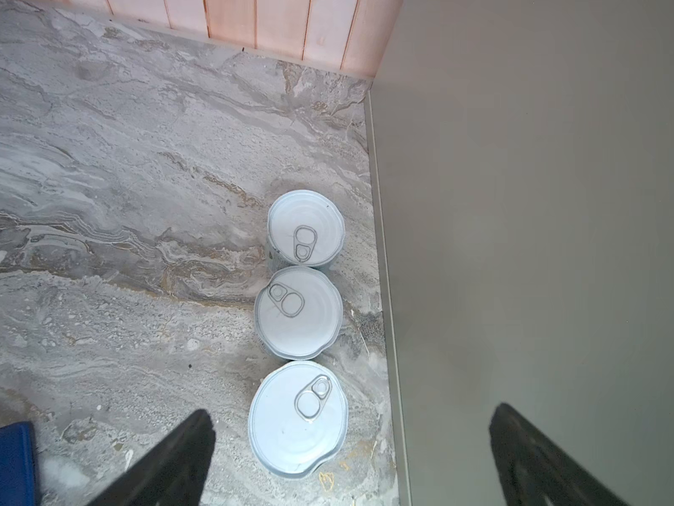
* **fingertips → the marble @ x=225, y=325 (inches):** 9
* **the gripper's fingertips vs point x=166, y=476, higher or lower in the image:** higher
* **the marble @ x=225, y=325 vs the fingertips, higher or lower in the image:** higher
